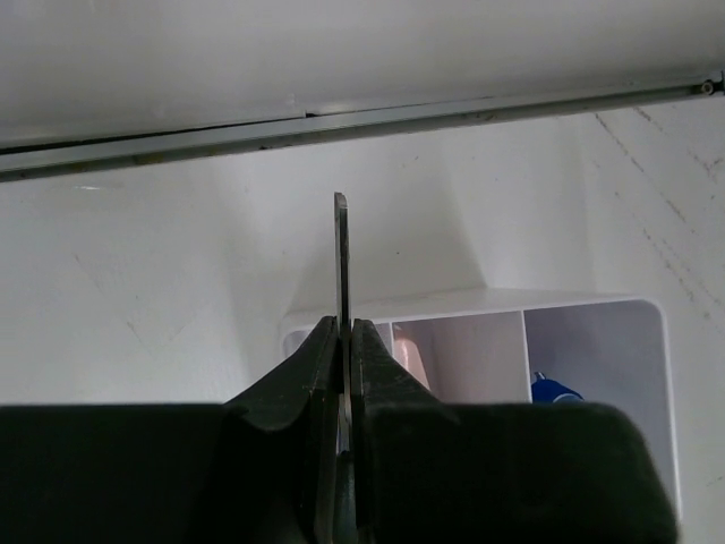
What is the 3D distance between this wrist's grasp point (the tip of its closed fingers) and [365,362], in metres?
0.049

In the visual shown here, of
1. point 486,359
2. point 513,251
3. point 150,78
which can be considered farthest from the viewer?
point 513,251

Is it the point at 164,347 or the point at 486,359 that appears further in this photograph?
the point at 164,347

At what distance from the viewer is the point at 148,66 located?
0.236 m

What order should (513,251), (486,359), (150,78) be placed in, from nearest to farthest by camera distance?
(486,359), (150,78), (513,251)

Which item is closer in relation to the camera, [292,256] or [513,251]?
[292,256]

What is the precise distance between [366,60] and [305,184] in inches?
3.33

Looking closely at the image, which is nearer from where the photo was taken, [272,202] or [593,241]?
[272,202]

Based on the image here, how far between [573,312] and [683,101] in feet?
0.774

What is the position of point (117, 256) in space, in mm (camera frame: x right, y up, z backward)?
(-142, 12, -252)

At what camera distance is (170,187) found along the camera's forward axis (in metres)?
0.257

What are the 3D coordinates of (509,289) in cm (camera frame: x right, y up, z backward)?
(9.4, -0.7, -29.1)

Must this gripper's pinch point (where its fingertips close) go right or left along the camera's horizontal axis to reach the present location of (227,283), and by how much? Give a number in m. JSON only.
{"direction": "left", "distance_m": 0.077}

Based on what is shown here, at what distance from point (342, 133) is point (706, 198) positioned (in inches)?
11.09

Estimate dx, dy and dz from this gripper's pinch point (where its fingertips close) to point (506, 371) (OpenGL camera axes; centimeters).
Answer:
(6.8, -2.5, -4.6)

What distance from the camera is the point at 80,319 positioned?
0.249 meters

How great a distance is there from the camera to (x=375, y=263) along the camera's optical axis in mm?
283

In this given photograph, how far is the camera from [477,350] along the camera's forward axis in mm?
222

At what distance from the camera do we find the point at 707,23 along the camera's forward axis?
1.007 ft

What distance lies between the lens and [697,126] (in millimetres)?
333

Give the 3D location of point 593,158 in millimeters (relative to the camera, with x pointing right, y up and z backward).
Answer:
(162, 86, -315)

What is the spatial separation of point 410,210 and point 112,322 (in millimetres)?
191

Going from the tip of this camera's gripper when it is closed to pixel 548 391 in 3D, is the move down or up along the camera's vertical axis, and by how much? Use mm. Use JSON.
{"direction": "down", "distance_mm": 33}

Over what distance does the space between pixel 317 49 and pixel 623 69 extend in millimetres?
236

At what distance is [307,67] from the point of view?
264 millimetres

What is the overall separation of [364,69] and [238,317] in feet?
0.564

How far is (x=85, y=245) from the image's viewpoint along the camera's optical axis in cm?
24.8
